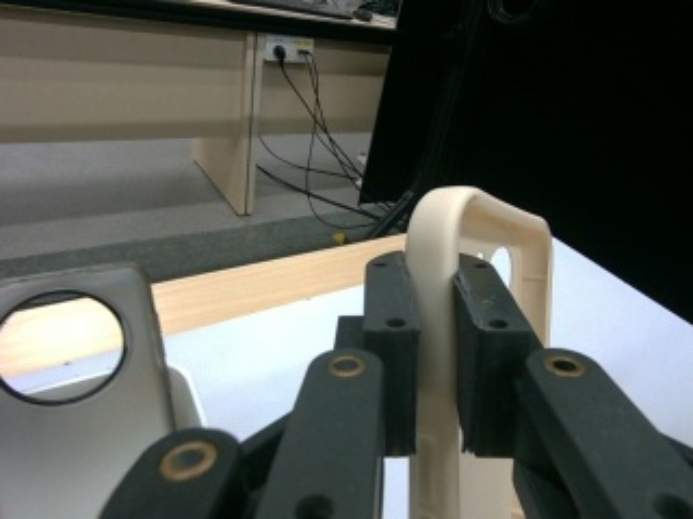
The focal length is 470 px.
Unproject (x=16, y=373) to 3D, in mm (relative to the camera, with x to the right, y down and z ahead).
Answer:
(-248, 86, 375)

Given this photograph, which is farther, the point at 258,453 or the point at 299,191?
the point at 299,191

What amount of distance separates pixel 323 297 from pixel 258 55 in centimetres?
128.3

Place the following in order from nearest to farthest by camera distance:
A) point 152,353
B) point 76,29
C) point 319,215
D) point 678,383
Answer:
point 152,353 < point 678,383 < point 76,29 < point 319,215

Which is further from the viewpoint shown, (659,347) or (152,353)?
(659,347)

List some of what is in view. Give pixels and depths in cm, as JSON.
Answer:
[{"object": "grey phone case", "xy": [68, 422], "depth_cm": 22.5}]

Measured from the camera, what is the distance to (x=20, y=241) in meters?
1.570

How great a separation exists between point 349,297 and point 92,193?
5.644 ft

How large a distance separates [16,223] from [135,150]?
2.377ft

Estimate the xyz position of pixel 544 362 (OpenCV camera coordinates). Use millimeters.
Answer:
(30, 16, 69)

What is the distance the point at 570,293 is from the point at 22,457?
1.693 ft

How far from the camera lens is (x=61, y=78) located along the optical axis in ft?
4.454

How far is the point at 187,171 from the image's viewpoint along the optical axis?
7.006 ft

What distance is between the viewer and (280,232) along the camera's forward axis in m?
1.831

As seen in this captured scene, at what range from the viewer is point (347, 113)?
179.9 cm

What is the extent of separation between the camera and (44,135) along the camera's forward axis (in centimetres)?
142.8

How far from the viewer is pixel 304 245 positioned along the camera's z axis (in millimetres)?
1779

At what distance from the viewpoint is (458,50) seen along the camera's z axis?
135.2cm
